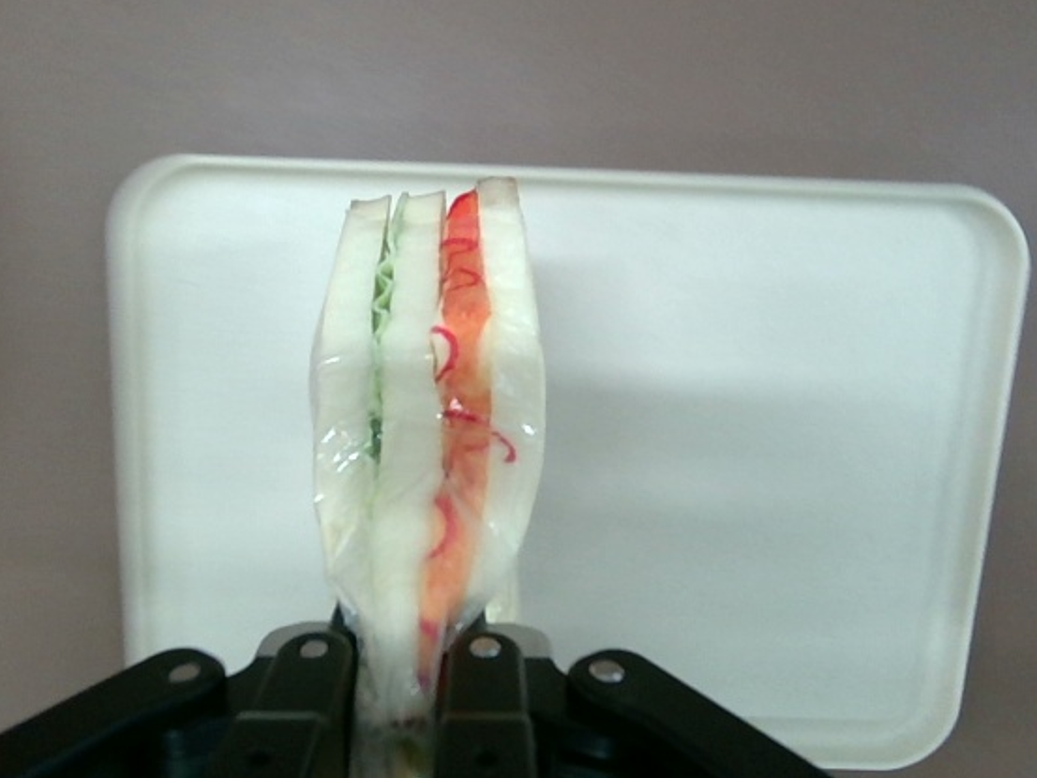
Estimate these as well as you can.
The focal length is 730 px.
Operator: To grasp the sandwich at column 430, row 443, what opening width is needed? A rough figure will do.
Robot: Measured across, the sandwich at column 430, row 443 comes to 5 centimetres.
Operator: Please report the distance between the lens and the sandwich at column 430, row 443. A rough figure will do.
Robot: The sandwich at column 430, row 443 has a depth from the camera of 15 centimetres.
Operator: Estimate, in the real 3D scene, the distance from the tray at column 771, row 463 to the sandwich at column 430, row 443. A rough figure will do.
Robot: The tray at column 771, row 463 and the sandwich at column 430, row 443 are 23 centimetres apart.
